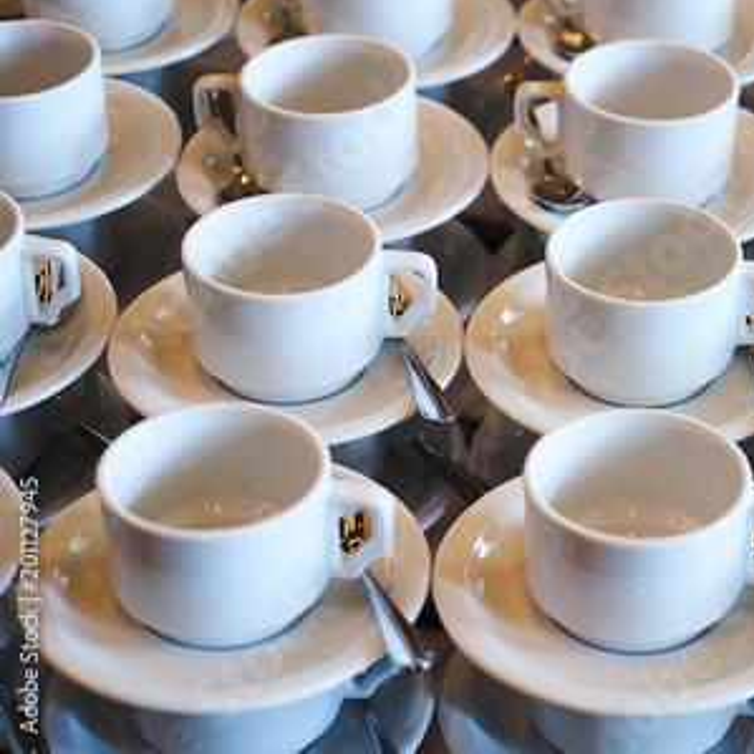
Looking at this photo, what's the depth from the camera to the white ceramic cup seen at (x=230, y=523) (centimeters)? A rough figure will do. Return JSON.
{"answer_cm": 103}
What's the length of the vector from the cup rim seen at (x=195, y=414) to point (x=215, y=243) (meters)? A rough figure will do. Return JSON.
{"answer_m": 0.14}
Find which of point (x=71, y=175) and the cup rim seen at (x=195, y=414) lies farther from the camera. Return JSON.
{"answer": "point (x=71, y=175)"}
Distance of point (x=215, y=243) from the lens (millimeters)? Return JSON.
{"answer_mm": 1130}
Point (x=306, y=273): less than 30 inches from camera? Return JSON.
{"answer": false}
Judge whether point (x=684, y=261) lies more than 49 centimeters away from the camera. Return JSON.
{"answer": true}
